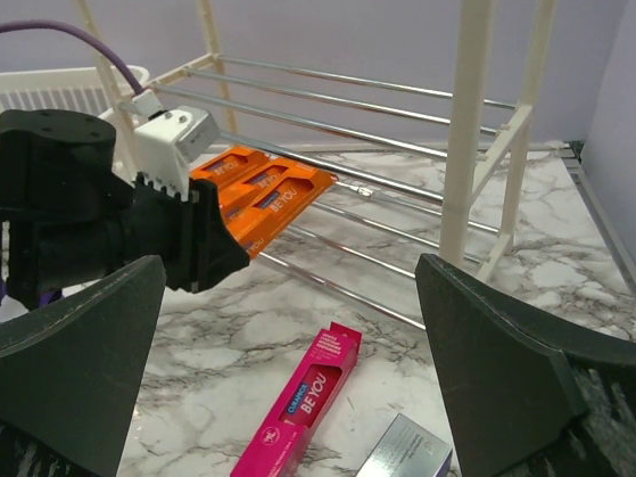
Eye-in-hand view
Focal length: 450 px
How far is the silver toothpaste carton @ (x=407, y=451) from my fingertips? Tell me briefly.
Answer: 0.270 m.
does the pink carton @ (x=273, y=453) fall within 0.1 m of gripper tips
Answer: no
